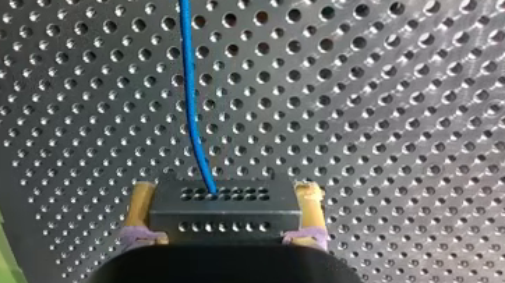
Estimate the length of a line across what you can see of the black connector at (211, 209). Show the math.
Physical span ≈ 4.1 cm
Opposite edges: (150, 207), (299, 213)
Span in pixels = √((299 - 150)² + (213 - 207)²) = 149 px
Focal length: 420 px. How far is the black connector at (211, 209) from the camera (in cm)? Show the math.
Distance = focal length × physical span / span in pixels = 420 × 4.1 / 149 = 11.6 cm
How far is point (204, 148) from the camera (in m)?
0.33
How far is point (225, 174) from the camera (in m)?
0.34
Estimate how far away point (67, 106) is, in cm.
32.0
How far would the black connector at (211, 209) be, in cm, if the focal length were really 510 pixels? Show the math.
Distance = focal length × physical span / span in pixels = 510 × 4.1 / 149 = 14.0 cm
